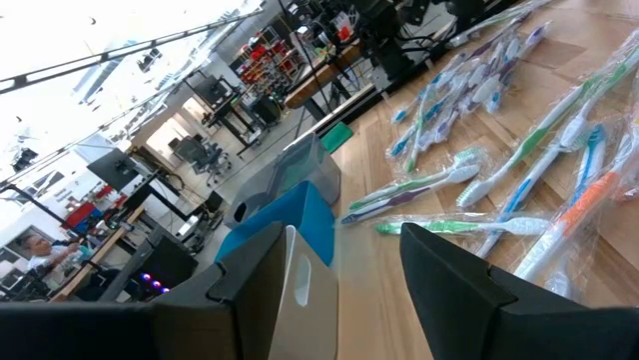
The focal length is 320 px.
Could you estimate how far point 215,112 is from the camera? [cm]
425.2 cm
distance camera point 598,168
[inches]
9.0 in
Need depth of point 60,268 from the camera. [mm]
2581 mm
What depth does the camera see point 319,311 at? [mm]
308 mm
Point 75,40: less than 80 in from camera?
no
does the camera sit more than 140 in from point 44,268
no
